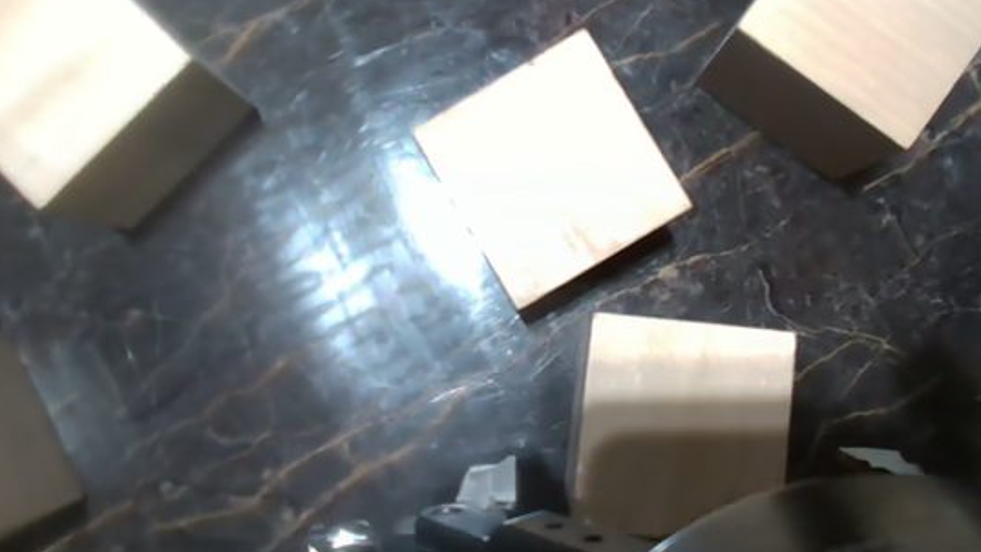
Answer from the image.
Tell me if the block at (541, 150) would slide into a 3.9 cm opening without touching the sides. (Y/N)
N
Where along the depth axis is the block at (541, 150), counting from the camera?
around 23.7 cm
